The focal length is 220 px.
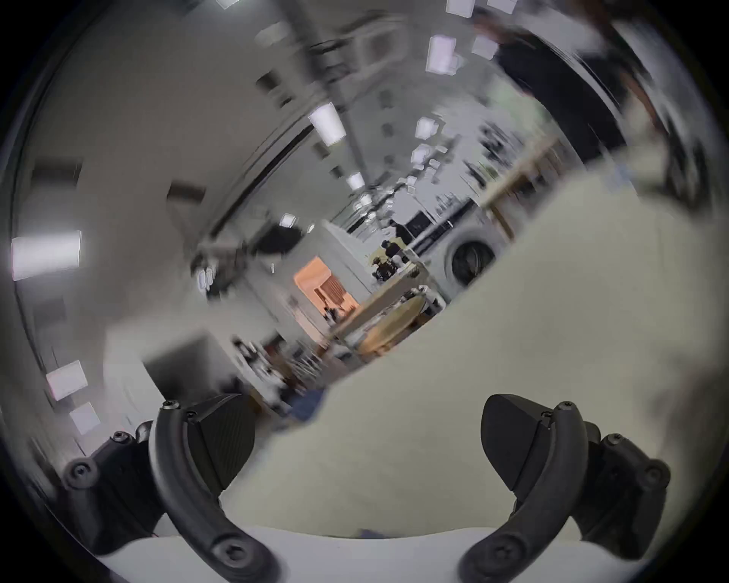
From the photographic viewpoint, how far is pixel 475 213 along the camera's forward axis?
1248mm

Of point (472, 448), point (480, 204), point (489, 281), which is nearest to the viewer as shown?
point (472, 448)

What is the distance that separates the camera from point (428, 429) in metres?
0.36

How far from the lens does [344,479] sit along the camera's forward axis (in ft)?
1.10

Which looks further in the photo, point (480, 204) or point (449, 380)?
point (480, 204)

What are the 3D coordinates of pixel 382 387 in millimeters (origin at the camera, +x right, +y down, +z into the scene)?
(56, 300, 635)

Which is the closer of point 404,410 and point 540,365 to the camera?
point 540,365

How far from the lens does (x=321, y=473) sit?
0.38 m

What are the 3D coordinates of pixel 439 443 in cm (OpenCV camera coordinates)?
(13.2, 26.7, 30.7)

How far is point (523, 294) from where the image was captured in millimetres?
516

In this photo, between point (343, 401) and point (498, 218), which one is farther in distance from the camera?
point (498, 218)

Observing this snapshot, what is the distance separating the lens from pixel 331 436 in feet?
1.72

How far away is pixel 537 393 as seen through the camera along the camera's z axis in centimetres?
25.2

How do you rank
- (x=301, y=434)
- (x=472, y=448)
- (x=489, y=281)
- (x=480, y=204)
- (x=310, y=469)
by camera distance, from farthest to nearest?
(x=480, y=204) > (x=489, y=281) > (x=301, y=434) > (x=310, y=469) > (x=472, y=448)

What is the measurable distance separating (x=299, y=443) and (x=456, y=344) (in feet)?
1.94

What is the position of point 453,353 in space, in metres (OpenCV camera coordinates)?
(0.243, 0.169, 0.549)

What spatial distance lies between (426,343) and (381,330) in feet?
3.51

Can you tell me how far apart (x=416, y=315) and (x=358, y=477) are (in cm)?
127.9

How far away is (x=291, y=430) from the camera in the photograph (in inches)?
27.19

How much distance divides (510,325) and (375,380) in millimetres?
473

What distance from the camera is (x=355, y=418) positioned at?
0.55 m

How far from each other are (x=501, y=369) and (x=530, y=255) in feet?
1.78

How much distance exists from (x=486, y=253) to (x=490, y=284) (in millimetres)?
713
